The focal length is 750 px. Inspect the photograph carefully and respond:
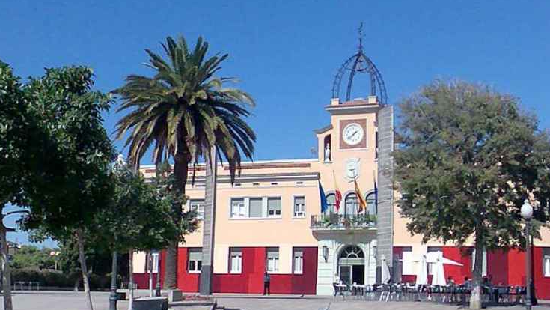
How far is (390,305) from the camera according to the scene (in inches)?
1296

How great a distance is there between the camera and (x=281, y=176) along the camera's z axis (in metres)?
54.0

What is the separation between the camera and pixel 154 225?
22236 mm

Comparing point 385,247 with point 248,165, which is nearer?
point 385,247

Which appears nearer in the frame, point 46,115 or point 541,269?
point 46,115

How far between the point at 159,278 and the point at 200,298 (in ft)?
40.7

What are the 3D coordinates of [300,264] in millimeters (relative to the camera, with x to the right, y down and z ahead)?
(1797, 7756, 52913)

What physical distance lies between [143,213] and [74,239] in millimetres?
2292

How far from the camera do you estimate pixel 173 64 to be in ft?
111

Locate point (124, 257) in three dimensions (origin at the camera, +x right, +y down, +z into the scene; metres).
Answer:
(-11.59, 7.95, 58.53)

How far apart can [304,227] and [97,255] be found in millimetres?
16151

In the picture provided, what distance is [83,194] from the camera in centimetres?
944

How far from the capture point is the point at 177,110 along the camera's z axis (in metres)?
32.8

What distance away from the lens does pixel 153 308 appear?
22.9 metres

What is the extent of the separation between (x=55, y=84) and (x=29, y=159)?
1541 mm

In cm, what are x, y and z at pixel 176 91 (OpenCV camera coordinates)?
(-416, -269, 3235)

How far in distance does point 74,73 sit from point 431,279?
38736mm

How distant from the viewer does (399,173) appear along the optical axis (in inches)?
1303

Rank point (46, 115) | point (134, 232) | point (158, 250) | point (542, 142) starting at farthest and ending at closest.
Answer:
point (542, 142) > point (158, 250) > point (134, 232) > point (46, 115)

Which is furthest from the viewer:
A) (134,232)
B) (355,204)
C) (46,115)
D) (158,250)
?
(355,204)

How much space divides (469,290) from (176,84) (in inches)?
690

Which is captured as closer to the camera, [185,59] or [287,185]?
[185,59]

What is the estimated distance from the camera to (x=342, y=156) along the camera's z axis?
51.9 meters
